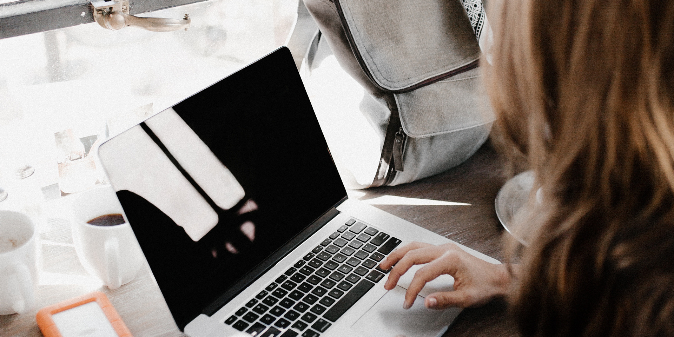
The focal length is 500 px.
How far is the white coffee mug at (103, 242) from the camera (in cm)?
63.4
